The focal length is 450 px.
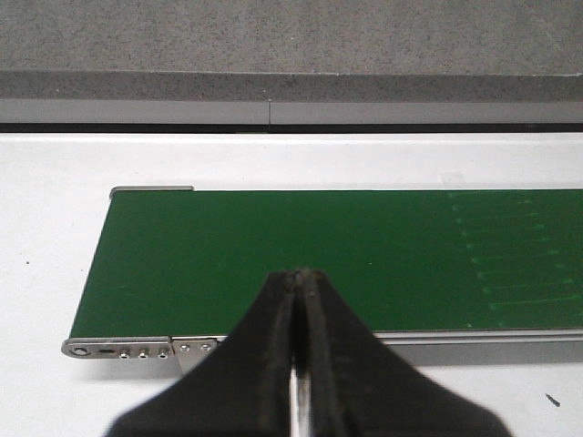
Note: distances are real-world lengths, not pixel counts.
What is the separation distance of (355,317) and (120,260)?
1.115ft

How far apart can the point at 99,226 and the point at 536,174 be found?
52.1cm

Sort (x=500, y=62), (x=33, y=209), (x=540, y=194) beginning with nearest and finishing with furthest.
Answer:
(x=540, y=194)
(x=33, y=209)
(x=500, y=62)

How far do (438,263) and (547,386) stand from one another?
0.144 m

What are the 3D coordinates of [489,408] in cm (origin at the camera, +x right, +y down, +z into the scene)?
(16.7, 17.6, 38.4)

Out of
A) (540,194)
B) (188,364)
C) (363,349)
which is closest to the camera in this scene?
(363,349)

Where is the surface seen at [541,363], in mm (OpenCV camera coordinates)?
(225, 148, 410)

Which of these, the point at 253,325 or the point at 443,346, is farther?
the point at 443,346

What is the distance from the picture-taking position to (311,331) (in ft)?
0.275

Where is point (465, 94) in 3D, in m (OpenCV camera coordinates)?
(0.214, -0.132, 0.562)

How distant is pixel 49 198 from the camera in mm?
512

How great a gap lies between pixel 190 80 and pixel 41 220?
0.227 meters

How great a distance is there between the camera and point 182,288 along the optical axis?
369 mm

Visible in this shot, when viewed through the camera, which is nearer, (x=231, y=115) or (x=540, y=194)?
(x=540, y=194)

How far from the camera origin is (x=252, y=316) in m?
0.087

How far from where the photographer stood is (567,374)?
15.91 inches

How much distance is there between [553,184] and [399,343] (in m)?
0.335

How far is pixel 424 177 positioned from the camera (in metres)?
0.558

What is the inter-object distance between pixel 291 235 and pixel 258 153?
196 mm

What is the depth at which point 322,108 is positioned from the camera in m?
0.586

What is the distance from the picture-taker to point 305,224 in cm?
41.9

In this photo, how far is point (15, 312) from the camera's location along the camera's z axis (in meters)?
0.421
